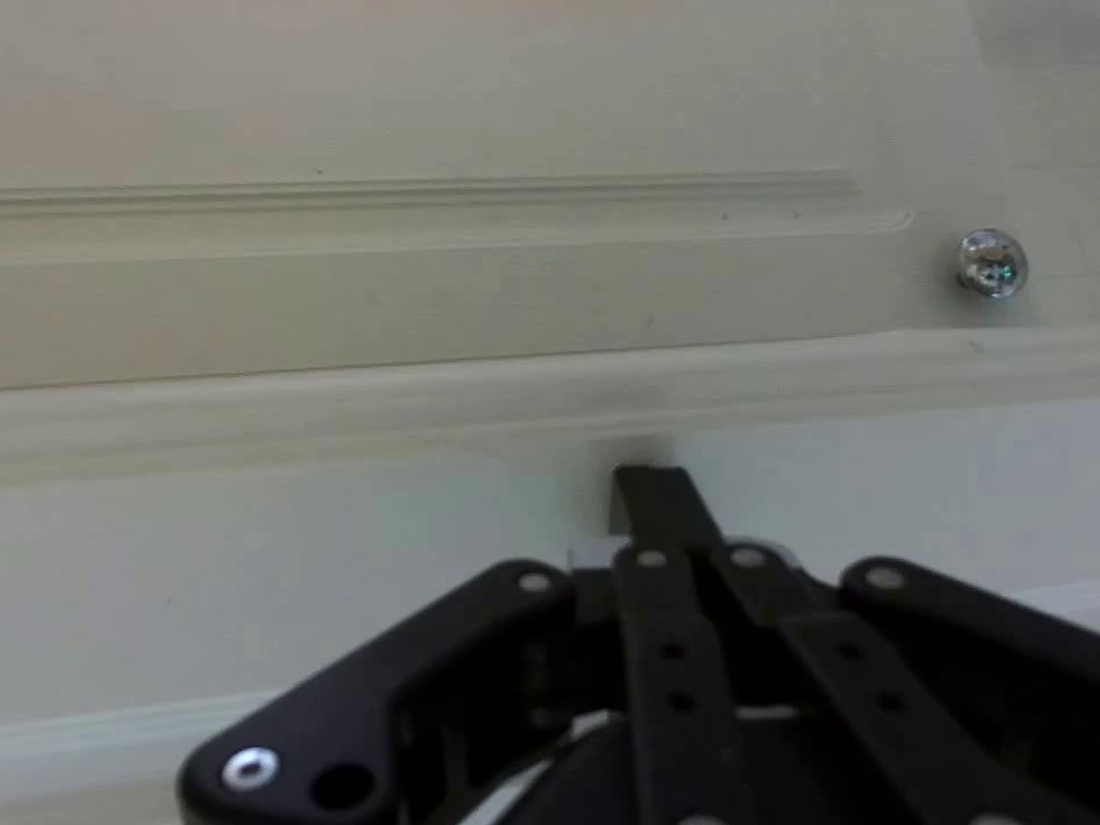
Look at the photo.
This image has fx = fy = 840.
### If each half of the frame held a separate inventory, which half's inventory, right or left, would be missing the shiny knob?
left

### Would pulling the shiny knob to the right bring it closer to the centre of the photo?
no

